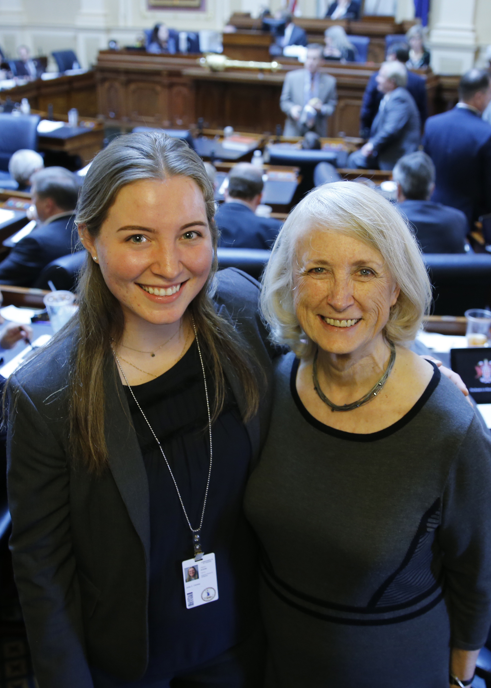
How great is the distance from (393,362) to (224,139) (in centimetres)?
534

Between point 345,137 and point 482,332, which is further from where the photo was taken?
point 345,137

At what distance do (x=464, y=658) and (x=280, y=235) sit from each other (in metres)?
0.94

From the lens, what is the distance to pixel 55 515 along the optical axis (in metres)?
1.17

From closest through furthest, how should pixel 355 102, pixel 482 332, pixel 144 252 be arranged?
pixel 144 252, pixel 482 332, pixel 355 102

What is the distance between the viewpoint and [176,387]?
1.23 m

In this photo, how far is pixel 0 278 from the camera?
3.38 meters

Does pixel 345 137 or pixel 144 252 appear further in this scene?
pixel 345 137

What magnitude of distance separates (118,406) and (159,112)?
9.91m

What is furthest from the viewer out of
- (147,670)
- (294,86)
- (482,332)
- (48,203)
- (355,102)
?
(355,102)

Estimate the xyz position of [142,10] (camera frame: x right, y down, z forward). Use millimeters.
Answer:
(-1946, -6319, 12530)

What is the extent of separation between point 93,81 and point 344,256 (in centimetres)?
1129

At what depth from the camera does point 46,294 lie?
2.87 m

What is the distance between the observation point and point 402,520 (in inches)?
46.0

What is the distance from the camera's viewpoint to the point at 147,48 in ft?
35.4

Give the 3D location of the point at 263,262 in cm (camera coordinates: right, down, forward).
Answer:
(7, -32, 261)

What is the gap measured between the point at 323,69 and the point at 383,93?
245cm

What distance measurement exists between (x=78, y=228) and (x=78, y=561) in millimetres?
620

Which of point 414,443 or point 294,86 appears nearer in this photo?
point 414,443

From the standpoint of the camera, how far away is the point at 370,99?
6308mm

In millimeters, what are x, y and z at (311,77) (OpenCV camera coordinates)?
(676, -2710, 6708)

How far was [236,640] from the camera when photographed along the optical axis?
4.43 feet

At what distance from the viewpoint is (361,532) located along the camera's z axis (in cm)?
118
